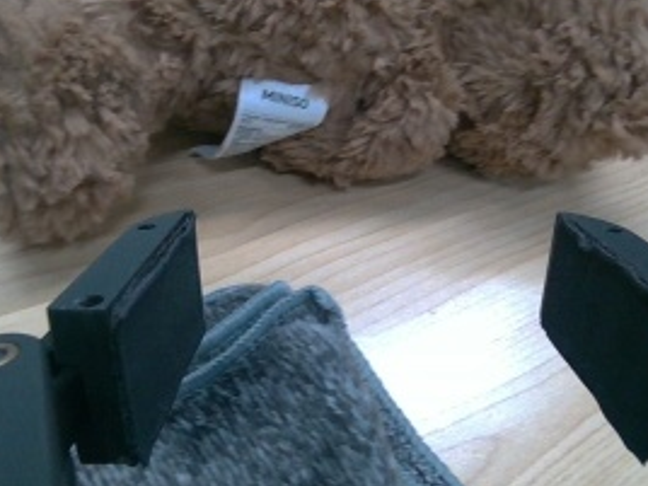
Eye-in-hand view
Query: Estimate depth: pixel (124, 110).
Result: 19.1 centimeters
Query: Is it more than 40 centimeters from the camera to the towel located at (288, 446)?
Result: No
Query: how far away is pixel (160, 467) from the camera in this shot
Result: 14.5 centimeters
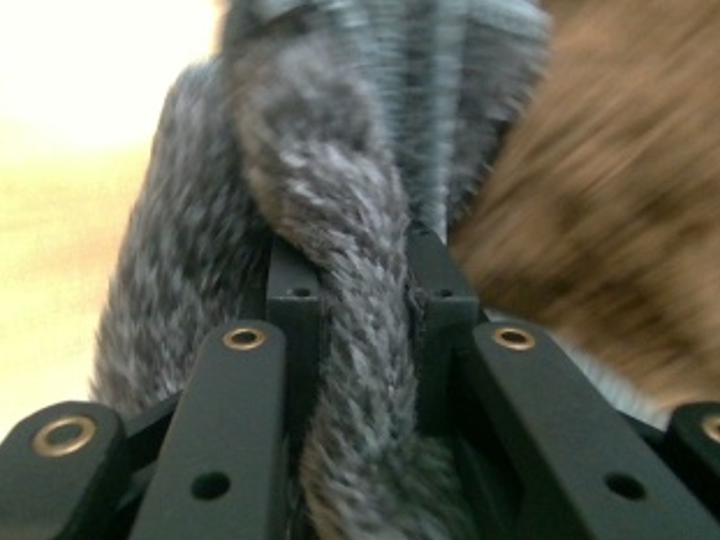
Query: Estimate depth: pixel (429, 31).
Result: 9.5 centimeters
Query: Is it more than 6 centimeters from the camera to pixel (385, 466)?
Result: Yes
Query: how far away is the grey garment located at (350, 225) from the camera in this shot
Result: 8.6 centimeters
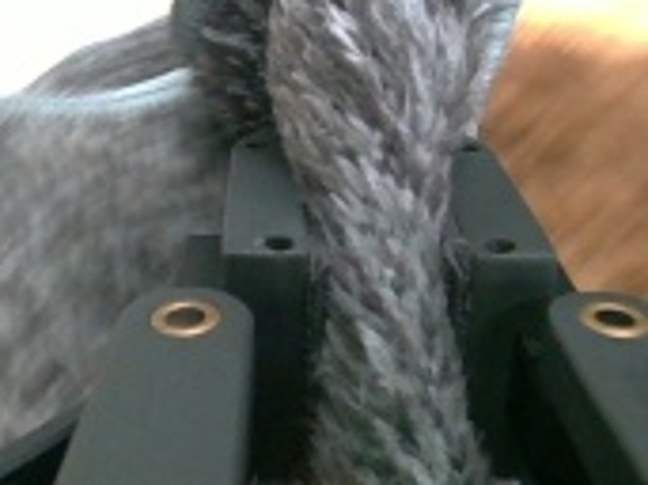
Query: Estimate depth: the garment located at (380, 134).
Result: 8.8 centimeters
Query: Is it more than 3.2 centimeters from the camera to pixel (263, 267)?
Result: Yes
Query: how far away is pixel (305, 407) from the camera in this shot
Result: 8.4 centimeters
